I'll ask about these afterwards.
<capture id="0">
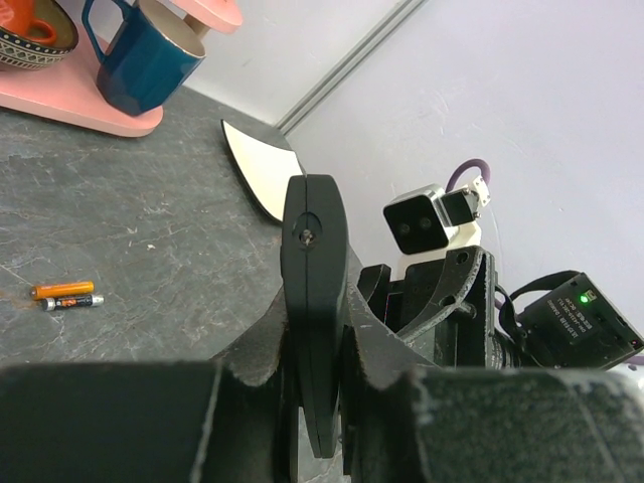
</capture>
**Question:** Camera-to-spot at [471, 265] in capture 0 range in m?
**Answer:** around 0.22m

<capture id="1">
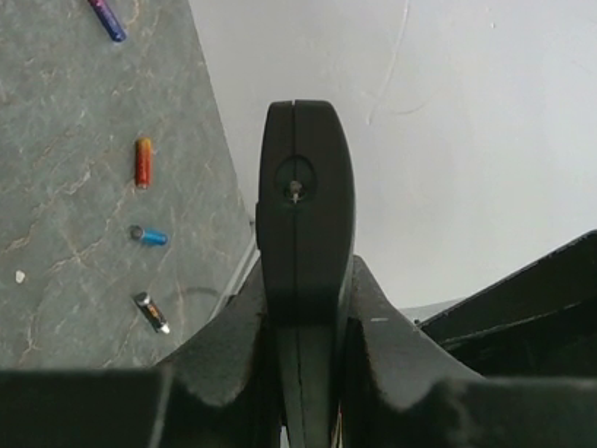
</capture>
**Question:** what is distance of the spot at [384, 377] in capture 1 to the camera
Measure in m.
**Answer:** around 0.07m

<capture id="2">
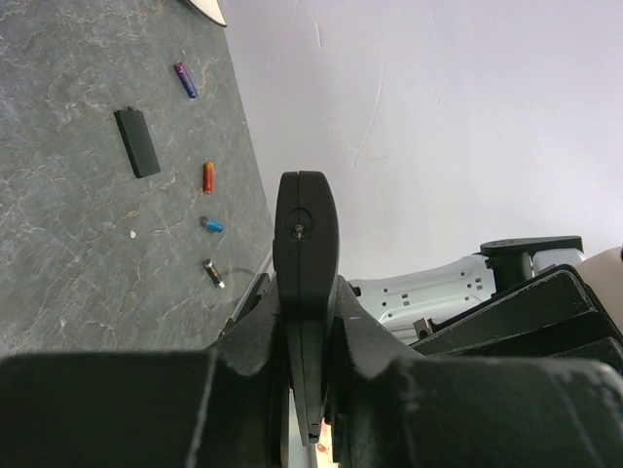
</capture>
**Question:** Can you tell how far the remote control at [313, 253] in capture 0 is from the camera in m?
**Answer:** around 0.08m

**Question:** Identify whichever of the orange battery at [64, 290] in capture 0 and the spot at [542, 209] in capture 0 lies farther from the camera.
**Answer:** the spot at [542, 209] in capture 0

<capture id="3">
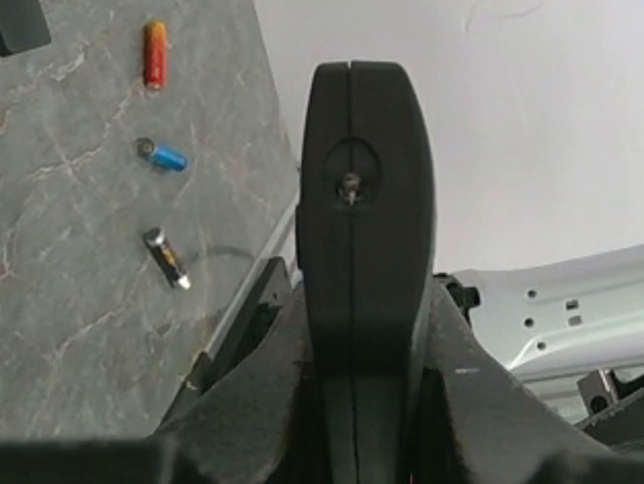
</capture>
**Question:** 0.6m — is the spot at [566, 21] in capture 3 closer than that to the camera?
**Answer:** no

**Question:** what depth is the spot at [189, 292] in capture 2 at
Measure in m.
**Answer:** around 0.38m

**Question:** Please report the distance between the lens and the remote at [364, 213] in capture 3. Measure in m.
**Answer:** around 0.08m

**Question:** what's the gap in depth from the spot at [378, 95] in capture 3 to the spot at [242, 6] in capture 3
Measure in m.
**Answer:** around 0.61m

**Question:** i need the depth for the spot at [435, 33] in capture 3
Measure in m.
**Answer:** around 0.76m

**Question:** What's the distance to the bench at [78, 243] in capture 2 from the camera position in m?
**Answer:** around 0.25m

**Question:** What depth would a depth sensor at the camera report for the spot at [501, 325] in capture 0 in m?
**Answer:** around 0.27m

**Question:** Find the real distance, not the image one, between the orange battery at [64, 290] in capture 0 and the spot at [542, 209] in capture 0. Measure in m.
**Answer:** around 0.74m

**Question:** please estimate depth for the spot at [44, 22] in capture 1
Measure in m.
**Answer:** around 0.37m

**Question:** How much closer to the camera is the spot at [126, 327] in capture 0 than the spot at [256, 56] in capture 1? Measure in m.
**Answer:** 0.40m

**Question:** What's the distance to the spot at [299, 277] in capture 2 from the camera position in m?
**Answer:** around 0.07m

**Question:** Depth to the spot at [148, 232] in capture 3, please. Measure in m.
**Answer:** around 0.44m

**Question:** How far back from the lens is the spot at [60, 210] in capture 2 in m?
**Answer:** around 0.24m

